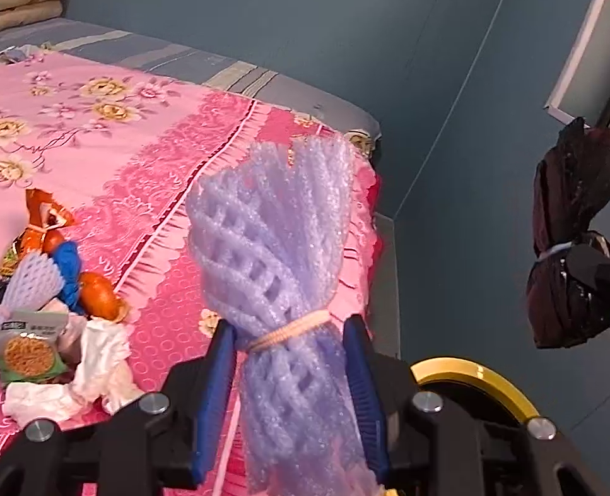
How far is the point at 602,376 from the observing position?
42.0 cm

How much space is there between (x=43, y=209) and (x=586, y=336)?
513mm

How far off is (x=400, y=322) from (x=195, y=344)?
1024mm

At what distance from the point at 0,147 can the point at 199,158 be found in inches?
15.85

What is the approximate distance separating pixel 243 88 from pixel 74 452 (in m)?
1.34

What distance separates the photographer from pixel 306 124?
974 mm

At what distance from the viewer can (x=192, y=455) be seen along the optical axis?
0.217ft

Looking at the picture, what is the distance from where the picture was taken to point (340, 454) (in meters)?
0.10

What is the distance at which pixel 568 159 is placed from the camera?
0.17 meters

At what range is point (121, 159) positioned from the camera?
636mm

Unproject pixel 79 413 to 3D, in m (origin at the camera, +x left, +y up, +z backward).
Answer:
(0.204, -0.154, -0.289)

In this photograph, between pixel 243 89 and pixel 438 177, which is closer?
pixel 243 89

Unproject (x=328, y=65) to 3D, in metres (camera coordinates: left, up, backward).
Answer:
(-0.113, 0.808, -1.594)

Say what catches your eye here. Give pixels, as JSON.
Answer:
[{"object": "purple foam net", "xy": [281, 260]}]

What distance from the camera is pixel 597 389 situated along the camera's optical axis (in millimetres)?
420

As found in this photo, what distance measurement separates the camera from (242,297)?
0.12 meters

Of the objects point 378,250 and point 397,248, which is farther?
point 397,248
